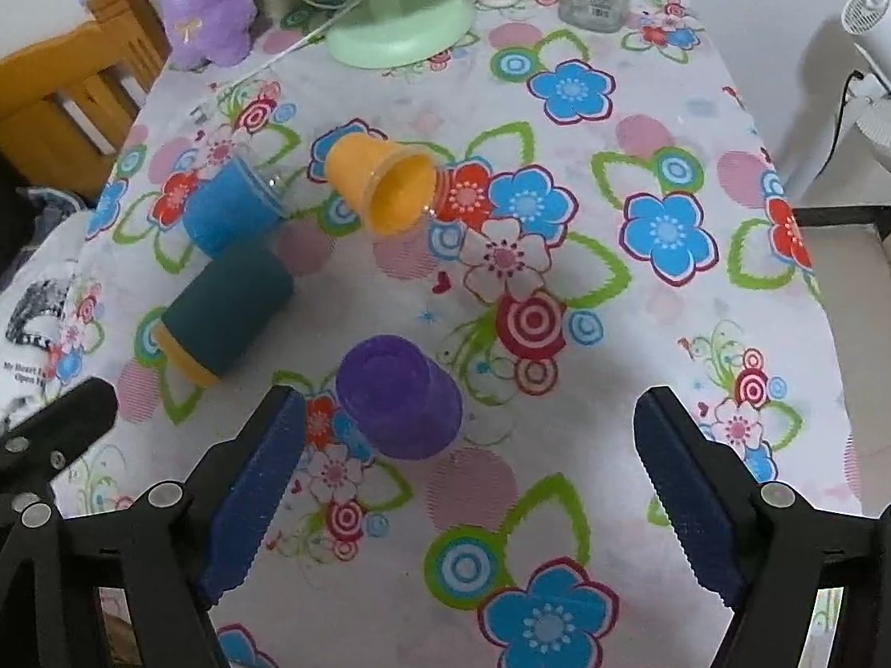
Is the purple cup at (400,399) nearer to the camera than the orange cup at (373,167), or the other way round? The purple cup
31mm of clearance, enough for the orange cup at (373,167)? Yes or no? No
